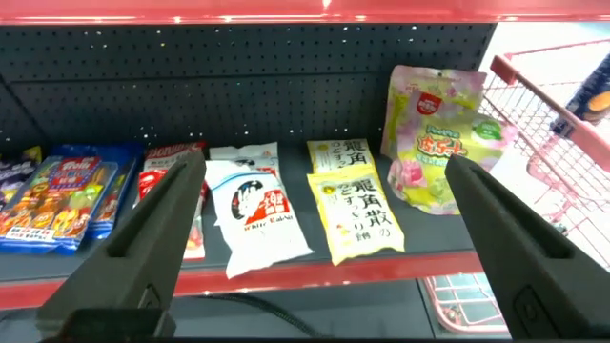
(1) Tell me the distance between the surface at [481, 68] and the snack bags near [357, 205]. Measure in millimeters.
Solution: 363 millimeters.
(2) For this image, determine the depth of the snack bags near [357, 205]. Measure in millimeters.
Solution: 545 millimeters.
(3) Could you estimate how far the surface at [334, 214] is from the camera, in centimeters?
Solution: 53.5 centimeters.
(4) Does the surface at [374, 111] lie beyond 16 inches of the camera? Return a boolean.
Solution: True
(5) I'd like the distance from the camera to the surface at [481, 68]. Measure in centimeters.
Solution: 60.3 centimeters.
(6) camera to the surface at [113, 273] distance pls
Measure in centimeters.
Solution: 7.4 centimeters.
